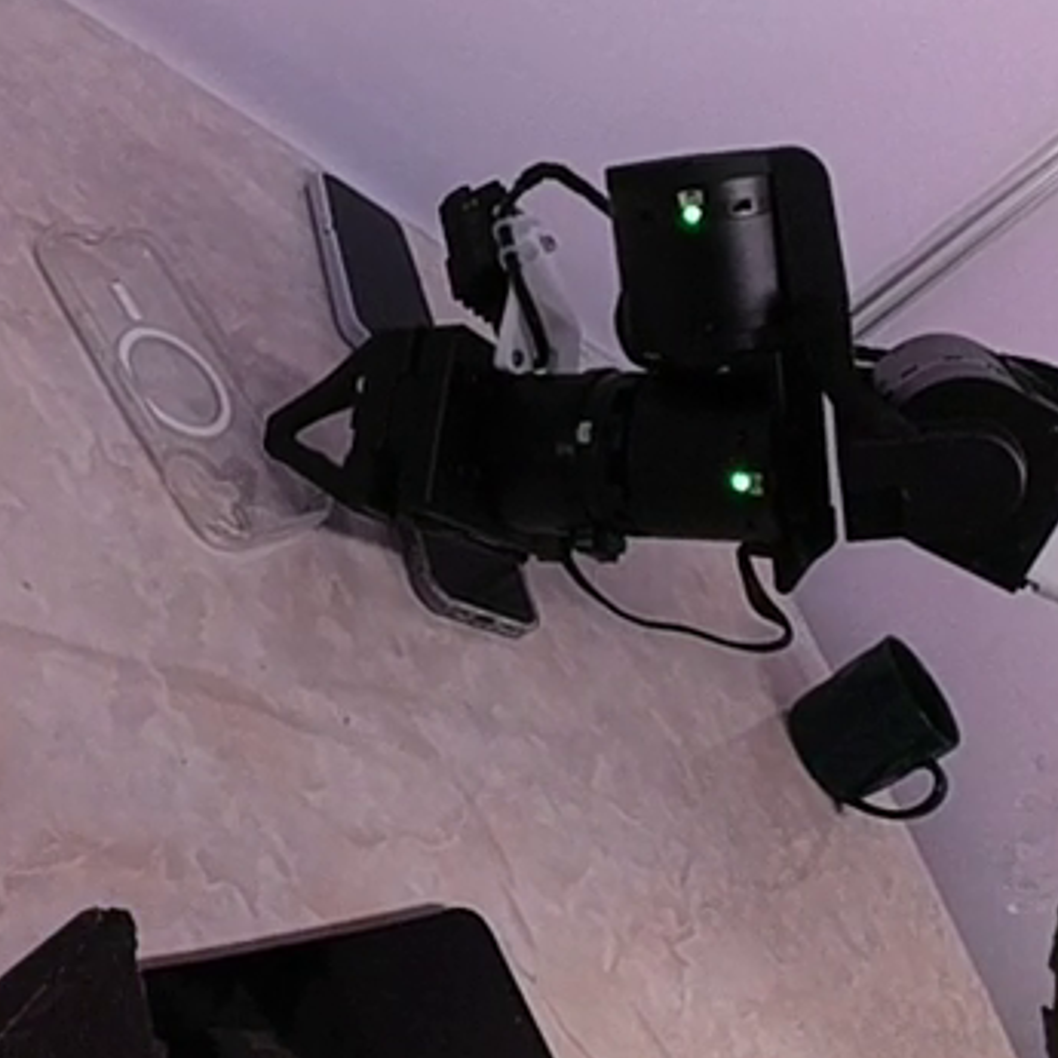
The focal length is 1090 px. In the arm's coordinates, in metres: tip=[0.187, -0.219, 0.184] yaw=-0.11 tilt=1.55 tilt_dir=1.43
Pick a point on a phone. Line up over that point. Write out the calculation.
Phone: at (470, 581)
Spot straight below the gripper: below the picture
Error right in the picture ≈ 0.110 m
Error up in the picture ≈ 0.332 m
Picture right, in the arm's axes = (cos(yaw), sin(yaw)) = (cos(-0.11), sin(-0.11)) = (0.994, -0.110)
Picture up, in the arm's axes = (-sin(yaw), cos(yaw)) = (0.110, 0.994)
Move = error right * picture right + error up * picture up = 0.110 * (0.994, -0.110) + 0.332 * (0.110, 0.994) = (0.146, 0.318) m
New position = tip + move = (0.187, -0.219) + (0.146, 0.318) = (0.333, 0.099) m
Distance to move = sqrt(0.146^2 + 0.318^2) = 0.350 m
Already lined up (within 0.02 m)? 0.350 >= 0.02, so no
